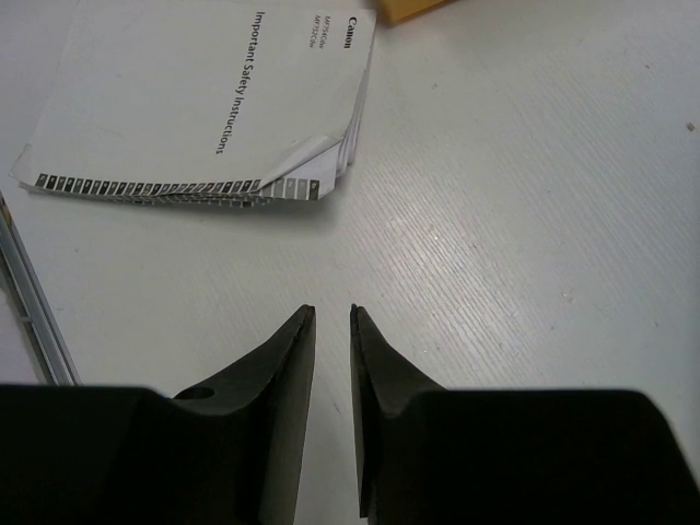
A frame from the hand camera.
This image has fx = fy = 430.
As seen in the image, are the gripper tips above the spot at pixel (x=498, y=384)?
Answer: Yes.
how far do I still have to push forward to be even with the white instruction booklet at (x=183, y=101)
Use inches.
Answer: 9.1 in.
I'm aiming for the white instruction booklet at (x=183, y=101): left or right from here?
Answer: Left.
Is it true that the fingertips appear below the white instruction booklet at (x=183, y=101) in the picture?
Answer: Yes.
